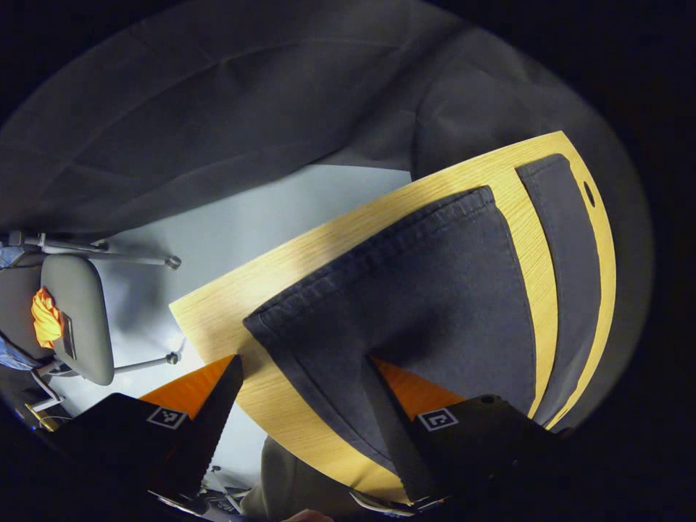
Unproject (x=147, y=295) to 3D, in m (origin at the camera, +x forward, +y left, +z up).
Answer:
(0.780, 0.930, -0.184)

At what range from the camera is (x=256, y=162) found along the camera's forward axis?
62.1 cm

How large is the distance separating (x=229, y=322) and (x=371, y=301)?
0.095m

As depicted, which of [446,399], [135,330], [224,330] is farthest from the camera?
[135,330]

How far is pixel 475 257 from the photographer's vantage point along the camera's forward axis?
158 mm

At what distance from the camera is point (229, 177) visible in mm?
668

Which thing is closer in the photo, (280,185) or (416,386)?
(416,386)

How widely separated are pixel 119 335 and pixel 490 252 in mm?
1522

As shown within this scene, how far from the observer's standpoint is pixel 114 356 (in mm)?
717

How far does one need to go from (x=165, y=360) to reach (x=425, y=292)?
3.839 ft

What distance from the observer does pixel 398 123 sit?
2.037 ft

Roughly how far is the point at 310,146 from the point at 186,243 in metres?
0.695

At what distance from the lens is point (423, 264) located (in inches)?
5.94

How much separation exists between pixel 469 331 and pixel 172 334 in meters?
1.164

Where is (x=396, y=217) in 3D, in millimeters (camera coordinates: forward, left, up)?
(153, -33, 33)

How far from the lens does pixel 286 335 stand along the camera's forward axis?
0.449ft

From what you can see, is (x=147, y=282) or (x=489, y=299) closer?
(x=489, y=299)

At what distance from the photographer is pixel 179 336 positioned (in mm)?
814

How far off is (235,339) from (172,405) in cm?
7.7

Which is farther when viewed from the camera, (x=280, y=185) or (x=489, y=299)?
(x=280, y=185)

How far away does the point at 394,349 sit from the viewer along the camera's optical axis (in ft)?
0.486

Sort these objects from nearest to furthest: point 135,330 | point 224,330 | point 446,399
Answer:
point 446,399 → point 224,330 → point 135,330

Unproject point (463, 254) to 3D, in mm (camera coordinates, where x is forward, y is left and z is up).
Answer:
(156, -86, 6)
